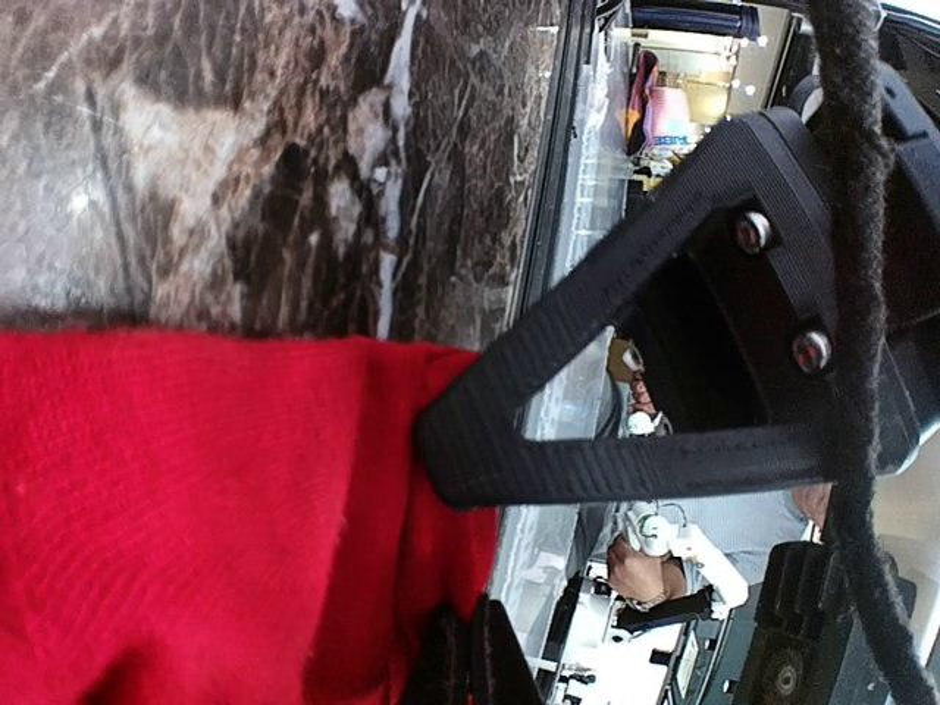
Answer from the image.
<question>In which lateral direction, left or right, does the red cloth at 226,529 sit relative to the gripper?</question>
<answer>Left!</answer>
